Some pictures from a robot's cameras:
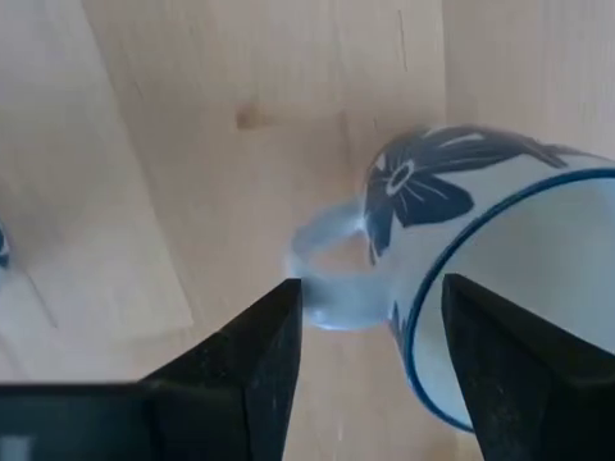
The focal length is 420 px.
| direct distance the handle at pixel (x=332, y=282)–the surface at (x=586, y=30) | 16 cm |
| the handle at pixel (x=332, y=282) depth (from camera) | 12 cm |
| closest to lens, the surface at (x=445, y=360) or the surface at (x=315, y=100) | the surface at (x=445, y=360) |
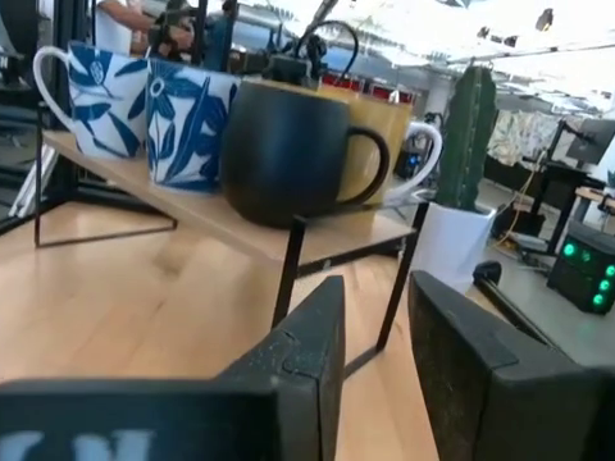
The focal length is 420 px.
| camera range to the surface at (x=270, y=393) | 3 cm |
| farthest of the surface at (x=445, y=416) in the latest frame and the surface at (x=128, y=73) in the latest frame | the surface at (x=128, y=73) in the latest frame |
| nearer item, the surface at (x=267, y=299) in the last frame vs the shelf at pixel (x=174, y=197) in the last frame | the shelf at pixel (x=174, y=197) in the last frame |
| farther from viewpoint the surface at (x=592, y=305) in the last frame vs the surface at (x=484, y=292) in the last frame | the surface at (x=592, y=305) in the last frame |
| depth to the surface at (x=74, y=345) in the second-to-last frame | 22 cm |
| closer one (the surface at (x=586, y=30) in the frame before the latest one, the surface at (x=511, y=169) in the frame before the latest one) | the surface at (x=511, y=169) in the frame before the latest one |
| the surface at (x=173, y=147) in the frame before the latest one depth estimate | 19 cm |
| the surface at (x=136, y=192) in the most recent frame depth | 37 cm |
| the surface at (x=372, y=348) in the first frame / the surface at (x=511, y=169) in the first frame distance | 16 cm |
